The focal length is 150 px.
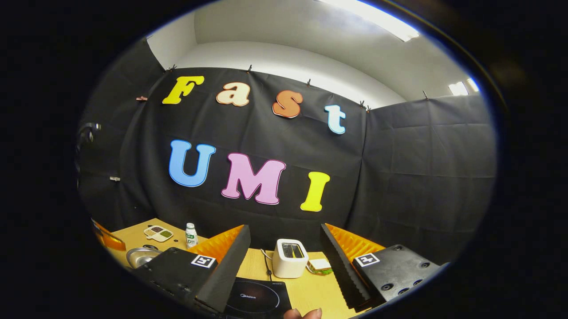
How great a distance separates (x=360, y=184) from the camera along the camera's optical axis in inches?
40.60

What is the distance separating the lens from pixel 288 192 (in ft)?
2.977

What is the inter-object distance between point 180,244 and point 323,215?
0.971 meters

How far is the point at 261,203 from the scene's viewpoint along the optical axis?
86.5 centimetres

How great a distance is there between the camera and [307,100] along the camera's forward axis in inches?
41.45

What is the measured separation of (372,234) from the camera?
30.56 inches

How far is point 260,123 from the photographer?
93.2cm

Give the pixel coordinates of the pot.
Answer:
(142, 256)

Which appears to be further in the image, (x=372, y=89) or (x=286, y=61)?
(x=372, y=89)

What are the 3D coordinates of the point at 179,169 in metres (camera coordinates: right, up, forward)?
(-0.688, -0.048, 0.750)

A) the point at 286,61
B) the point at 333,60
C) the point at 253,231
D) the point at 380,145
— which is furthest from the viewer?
the point at 333,60

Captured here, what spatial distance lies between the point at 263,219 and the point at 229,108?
0.903 metres

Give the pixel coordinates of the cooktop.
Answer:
(258,301)

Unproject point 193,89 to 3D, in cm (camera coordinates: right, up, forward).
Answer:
(-71.8, 66.1, 80.3)

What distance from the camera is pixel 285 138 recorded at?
0.956 meters

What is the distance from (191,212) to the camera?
0.756 metres

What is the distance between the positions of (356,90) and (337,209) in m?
1.596

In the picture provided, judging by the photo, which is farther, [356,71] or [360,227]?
[356,71]

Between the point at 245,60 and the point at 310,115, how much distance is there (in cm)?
98.7
